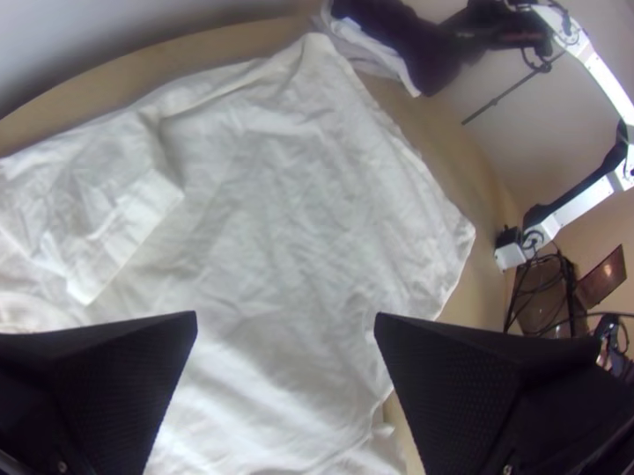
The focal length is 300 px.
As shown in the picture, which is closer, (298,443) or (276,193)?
(298,443)

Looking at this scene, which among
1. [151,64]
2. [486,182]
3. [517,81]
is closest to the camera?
[151,64]

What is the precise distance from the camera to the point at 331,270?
0.334 meters

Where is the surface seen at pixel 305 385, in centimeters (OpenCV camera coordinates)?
(-0.9, 13.9, 26.2)

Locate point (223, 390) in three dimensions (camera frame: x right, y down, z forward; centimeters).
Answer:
(-7.9, 13.4, 23.0)

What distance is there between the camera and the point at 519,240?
53.4cm

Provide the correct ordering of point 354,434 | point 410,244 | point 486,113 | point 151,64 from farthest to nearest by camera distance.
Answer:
point 486,113 > point 410,244 > point 151,64 > point 354,434

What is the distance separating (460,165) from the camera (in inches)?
24.21

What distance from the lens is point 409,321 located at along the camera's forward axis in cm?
9.0

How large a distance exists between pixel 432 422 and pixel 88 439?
0.086 m

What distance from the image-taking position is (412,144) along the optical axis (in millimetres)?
529

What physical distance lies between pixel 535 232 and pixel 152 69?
0.713 meters

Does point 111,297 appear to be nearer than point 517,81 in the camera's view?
Yes

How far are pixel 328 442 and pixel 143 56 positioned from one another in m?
0.502

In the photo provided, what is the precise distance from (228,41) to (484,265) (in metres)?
0.602

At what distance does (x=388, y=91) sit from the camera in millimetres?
567

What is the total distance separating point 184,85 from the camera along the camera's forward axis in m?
0.292

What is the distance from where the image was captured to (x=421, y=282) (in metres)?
0.405

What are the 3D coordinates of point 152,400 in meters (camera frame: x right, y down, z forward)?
(-0.046, 0.047, 0.068)

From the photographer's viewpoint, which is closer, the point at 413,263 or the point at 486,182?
the point at 413,263

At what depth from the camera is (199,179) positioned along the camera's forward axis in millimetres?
294

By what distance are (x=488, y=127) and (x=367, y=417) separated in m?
1.370

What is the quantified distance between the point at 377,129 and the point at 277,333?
1.164 ft
